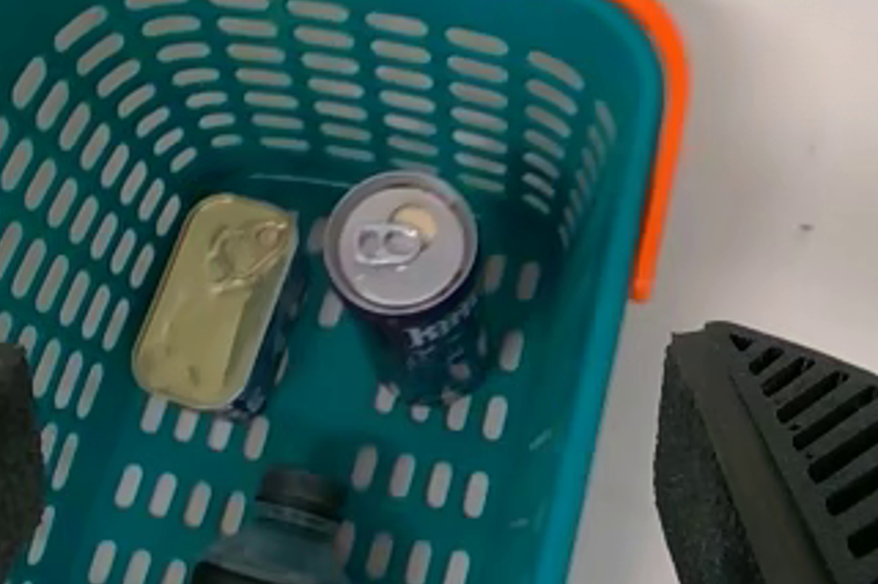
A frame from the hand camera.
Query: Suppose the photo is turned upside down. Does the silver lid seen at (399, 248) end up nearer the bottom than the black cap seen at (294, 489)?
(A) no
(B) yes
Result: (B) yes
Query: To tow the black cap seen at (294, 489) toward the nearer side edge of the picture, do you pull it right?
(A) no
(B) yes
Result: (A) no
